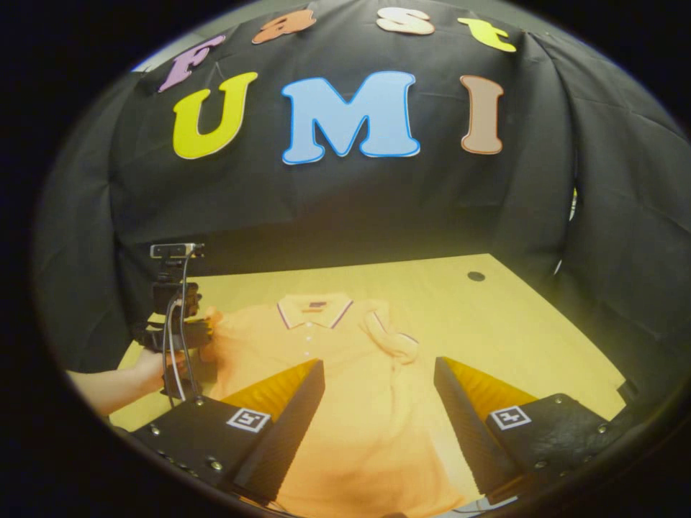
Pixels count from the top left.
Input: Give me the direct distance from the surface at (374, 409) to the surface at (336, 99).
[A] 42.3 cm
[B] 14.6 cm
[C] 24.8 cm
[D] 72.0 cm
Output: D
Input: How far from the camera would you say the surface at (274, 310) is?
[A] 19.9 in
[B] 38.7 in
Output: A
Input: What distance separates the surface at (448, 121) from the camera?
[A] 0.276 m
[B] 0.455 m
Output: B
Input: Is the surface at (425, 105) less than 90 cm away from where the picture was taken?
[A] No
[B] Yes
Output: B
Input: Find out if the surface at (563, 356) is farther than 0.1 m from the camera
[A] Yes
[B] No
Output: A
